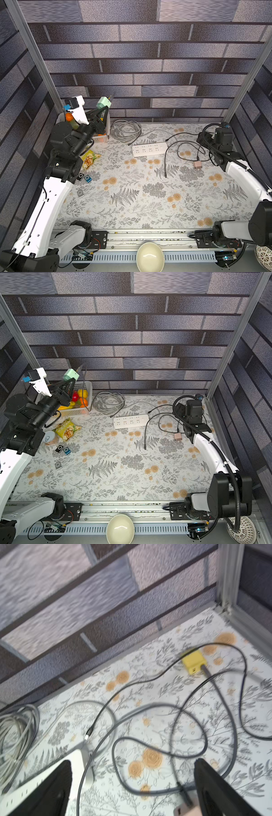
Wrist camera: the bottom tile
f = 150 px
Camera-to-yellow charger located at [193, 661] range (inches)? A rough figure will do. Answer: 13 in
Compare the depth of the spot at [245, 661] and the spot at [72, 631]; which is closer to the camera? Answer: the spot at [245, 661]
How far away does the spot at [94, 664] sit from the point where this was shot (inches)? A rough figure will do. Answer: 20 in
Who's farther from the camera here, the spot at [213, 622] or the spot at [9, 570]? Answer: the spot at [213, 622]
